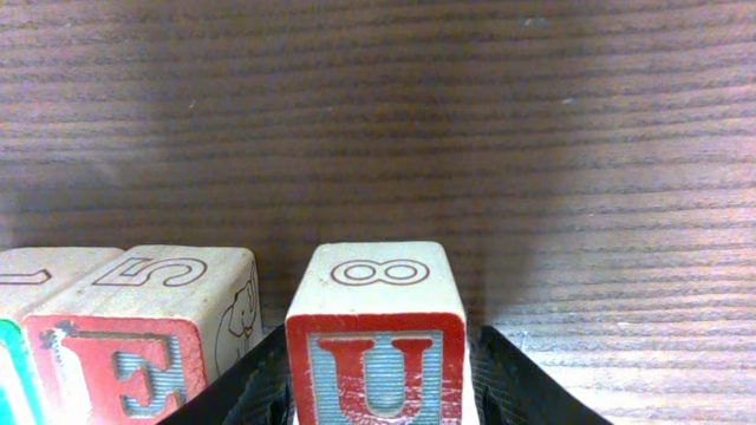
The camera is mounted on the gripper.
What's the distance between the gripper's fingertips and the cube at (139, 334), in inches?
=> 2 inches
